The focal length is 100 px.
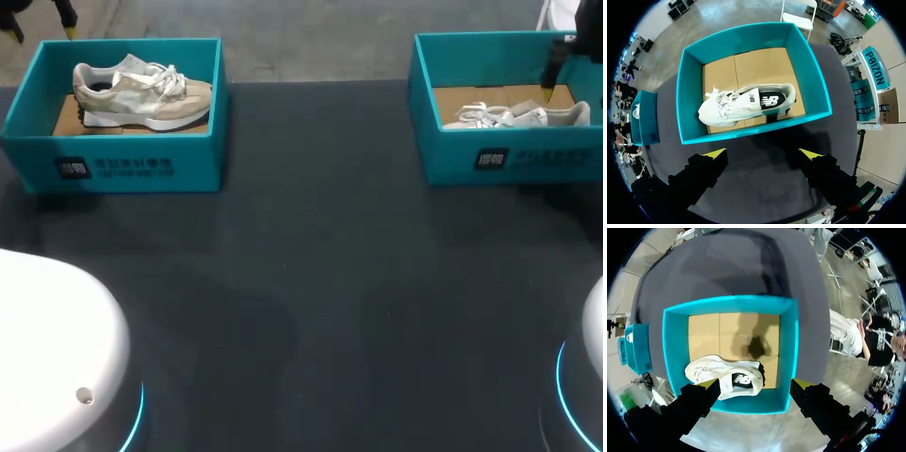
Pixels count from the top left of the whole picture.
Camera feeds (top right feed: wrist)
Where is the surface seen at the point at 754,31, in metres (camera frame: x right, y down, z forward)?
(-0.025, -0.260, 0.222)

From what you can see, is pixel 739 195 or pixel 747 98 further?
pixel 739 195

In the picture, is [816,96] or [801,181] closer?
[816,96]

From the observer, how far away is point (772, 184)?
12.28 inches

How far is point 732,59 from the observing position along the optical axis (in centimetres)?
32.4

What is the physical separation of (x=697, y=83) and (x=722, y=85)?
0.319 ft

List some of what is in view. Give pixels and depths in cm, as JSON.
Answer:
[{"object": "cardboard floor", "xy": [748, 65], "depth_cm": 32.5}, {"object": "matching sneaker", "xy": [748, 105], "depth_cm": 21.6}, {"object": "dark printed insole", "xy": [768, 99], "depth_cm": 27.8}]

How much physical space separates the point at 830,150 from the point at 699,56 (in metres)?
0.633

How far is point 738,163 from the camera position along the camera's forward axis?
314 mm

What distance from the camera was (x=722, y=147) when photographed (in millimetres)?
317

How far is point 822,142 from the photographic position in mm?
322

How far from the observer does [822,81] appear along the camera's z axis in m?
0.190

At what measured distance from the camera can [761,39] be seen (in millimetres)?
271

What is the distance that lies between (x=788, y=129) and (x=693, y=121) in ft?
1.007

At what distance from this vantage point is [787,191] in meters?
0.310

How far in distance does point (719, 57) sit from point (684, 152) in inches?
17.12

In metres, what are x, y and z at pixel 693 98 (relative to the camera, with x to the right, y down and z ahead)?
(-0.224, -0.052, 0.255)

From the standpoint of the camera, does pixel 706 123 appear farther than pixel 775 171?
No
